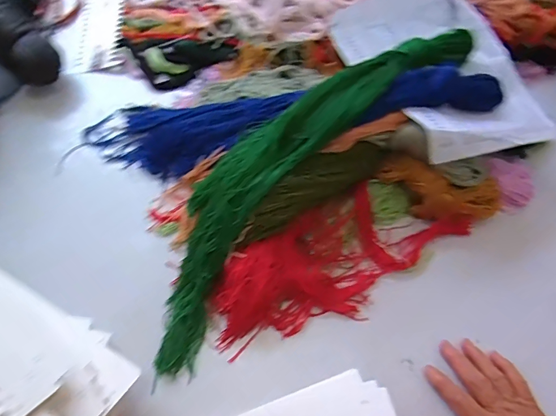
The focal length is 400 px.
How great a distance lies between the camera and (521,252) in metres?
0.506

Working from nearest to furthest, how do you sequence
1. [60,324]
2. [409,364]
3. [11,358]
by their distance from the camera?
1. [11,358]
2. [60,324]
3. [409,364]

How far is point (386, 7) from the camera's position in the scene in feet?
1.939

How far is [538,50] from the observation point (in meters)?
0.627

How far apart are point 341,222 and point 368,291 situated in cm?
9.0

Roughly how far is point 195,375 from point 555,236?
0.470m

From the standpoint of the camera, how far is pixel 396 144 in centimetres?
48.3

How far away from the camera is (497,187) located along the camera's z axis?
51.9cm

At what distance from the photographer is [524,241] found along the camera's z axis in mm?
509

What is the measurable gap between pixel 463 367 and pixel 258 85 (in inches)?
16.99

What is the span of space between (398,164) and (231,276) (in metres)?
0.246

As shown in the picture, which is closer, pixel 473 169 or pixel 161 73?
pixel 473 169

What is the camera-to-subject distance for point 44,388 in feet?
1.046

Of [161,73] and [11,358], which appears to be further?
[161,73]

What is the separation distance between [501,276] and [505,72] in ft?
0.907

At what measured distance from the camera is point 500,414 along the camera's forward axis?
15.44 inches

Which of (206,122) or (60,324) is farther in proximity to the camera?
(206,122)

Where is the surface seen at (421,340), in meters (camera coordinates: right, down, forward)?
(0.165, 0.153, 0.459)

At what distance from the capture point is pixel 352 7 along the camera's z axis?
59.4 centimetres

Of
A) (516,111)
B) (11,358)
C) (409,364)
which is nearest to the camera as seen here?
(11,358)

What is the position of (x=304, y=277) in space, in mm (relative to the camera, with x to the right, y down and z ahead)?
(30, 79, 456)

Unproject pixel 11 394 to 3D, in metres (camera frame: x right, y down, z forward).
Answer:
(-0.202, 0.141, 0.303)
